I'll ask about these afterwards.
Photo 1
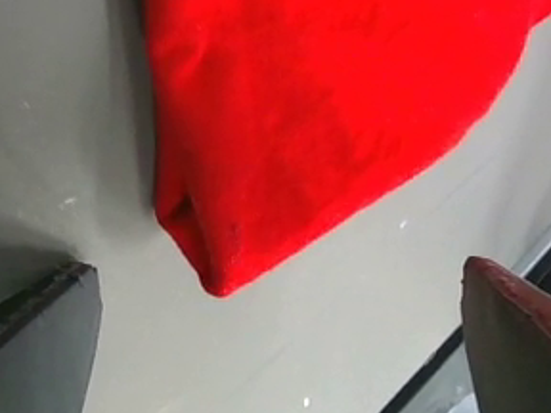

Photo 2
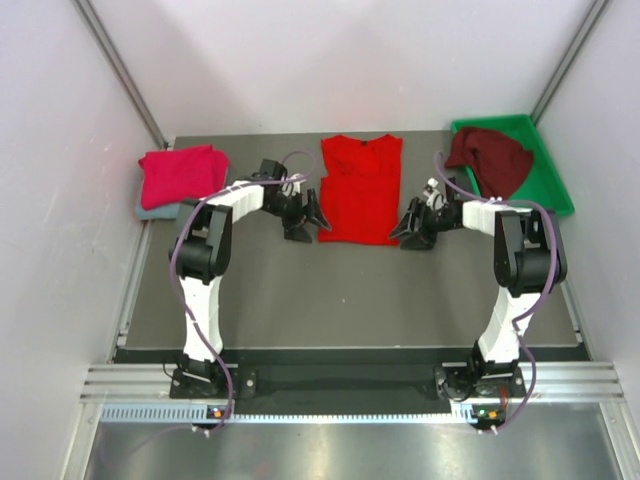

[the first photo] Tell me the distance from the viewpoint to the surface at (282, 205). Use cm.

I'd estimate 15.2 centimetres.

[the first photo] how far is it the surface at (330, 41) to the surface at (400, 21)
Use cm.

About 2.2 centimetres.

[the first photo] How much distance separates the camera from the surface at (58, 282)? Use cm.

I'd say 12.7 centimetres.

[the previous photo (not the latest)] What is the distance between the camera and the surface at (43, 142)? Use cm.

About 12.2 centimetres.

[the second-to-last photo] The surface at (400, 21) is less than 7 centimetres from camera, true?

Nope.

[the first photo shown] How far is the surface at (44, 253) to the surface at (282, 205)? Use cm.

Close to 4.7 centimetres.

